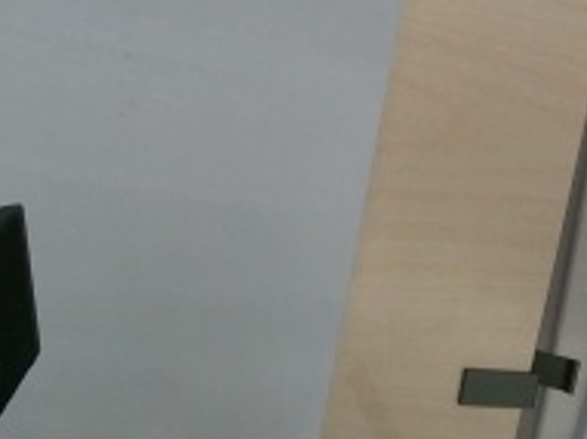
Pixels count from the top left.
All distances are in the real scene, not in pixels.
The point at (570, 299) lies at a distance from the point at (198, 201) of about 43.8 inches.
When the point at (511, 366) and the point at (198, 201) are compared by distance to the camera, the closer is the point at (198, 201).
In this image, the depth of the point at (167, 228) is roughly 13.8 inches.
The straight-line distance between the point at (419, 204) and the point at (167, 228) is 5.8 inches.
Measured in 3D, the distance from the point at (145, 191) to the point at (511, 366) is 9.9 inches.
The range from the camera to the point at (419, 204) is 15.6 inches.
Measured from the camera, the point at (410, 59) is 14.9 inches away.
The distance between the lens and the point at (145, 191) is 13.6 inches.
